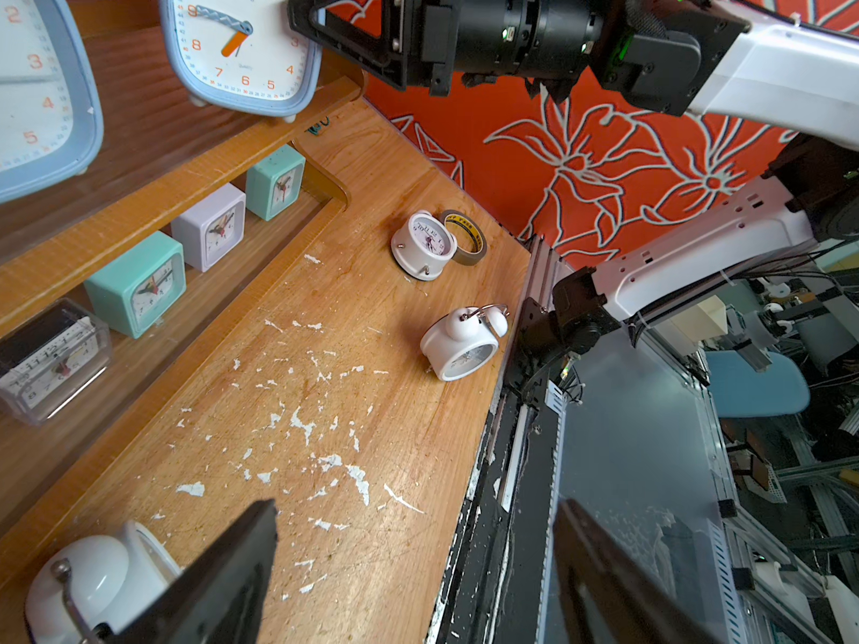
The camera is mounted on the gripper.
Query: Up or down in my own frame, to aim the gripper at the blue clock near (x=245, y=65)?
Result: up
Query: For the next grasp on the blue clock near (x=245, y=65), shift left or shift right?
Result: left
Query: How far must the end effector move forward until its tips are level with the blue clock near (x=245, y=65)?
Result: 0.221 m
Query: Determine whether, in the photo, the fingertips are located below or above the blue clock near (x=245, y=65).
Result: below
